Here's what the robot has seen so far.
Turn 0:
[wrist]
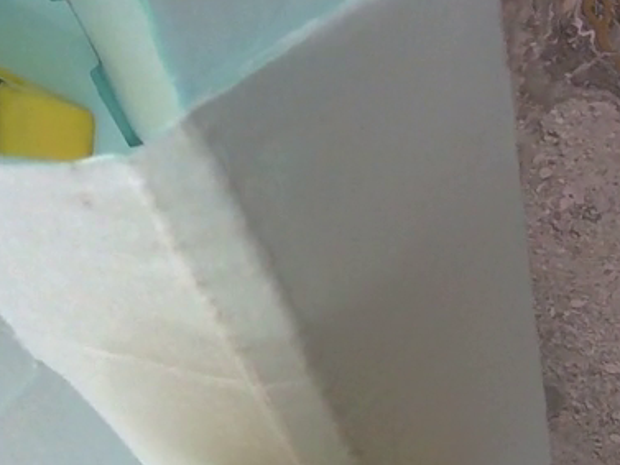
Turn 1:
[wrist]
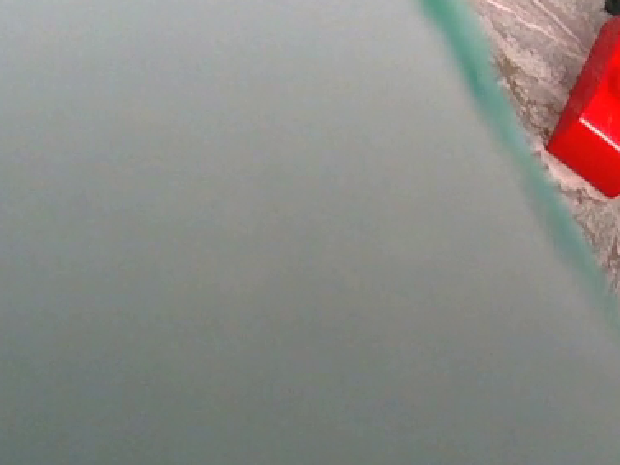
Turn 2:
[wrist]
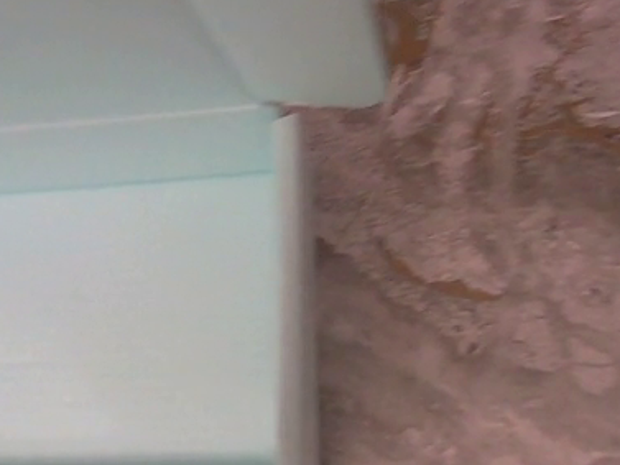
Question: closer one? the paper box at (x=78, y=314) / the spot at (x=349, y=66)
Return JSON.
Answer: {"answer": "spot at (x=349, y=66)"}

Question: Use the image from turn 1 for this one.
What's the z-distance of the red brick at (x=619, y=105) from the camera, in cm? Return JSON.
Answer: {"answer_cm": 21.0}

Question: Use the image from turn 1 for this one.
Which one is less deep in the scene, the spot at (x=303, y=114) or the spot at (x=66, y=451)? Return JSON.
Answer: {"answer": "spot at (x=66, y=451)"}

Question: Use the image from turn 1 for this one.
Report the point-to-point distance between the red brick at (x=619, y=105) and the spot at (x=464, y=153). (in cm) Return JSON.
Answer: {"answer_cm": 5.5}

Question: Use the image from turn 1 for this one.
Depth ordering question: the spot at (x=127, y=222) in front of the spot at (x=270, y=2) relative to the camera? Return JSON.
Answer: {"answer": true}

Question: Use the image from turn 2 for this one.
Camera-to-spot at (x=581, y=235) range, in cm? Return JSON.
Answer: {"answer_cm": 18.2}

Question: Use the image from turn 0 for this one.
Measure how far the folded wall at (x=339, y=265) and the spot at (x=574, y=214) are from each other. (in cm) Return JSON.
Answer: {"answer_cm": 15.7}

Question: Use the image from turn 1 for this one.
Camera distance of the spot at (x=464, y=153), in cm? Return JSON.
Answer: {"answer_cm": 21.1}

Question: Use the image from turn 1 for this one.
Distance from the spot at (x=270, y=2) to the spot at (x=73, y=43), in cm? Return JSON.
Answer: {"answer_cm": 5.9}

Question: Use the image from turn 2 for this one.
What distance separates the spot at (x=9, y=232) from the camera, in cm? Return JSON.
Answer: {"answer_cm": 22.0}

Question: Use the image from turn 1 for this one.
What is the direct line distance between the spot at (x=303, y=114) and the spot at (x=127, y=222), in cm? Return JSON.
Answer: {"answer_cm": 6.2}

